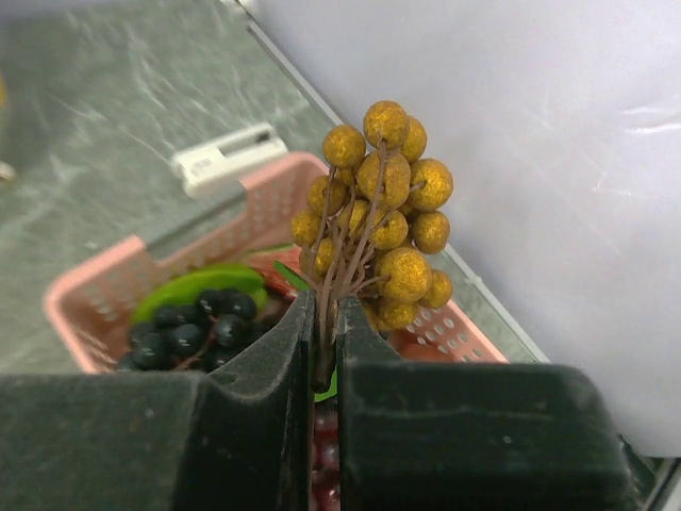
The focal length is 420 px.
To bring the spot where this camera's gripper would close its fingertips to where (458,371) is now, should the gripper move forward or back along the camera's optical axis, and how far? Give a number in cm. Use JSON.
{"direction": "back", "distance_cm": 11.5}

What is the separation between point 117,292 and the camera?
28.1 centimetres

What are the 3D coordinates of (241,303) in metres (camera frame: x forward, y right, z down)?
(0.257, -0.066, 0.032)

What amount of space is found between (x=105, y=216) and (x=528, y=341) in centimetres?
40.7

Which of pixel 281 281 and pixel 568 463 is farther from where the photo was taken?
pixel 281 281

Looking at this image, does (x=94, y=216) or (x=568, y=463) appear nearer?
(x=568, y=463)

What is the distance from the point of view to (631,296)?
33.8 centimetres

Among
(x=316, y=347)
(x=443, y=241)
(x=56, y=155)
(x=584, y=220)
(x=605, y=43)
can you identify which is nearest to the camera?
(x=316, y=347)

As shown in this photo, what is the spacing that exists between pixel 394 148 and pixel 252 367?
14.0cm

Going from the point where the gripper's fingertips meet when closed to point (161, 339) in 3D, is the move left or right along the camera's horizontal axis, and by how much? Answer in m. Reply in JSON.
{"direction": "left", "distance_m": 0.104}

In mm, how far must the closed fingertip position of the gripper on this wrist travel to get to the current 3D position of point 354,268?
28

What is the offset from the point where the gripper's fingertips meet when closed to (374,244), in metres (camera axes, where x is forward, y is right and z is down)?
(0.044, 0.015, -0.021)

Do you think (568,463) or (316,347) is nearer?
(568,463)

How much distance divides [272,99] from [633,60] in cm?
33.5

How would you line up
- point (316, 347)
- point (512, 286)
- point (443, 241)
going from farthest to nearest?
1. point (512, 286)
2. point (443, 241)
3. point (316, 347)

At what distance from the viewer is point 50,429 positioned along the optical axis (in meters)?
0.031

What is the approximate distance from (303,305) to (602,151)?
10.90 inches

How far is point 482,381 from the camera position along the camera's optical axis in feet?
0.111

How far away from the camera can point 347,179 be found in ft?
0.683

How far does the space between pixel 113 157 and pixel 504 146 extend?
354 mm

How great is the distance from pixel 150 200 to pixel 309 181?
0.147 m

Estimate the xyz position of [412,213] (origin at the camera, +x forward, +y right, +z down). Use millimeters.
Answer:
(227, 35, -21)

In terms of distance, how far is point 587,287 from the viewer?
366mm

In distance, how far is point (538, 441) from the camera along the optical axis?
0.031m

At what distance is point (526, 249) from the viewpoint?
399 millimetres

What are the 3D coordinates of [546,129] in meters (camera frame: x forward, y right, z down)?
(0.326, 0.155, -0.097)

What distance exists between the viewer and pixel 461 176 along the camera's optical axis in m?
0.418
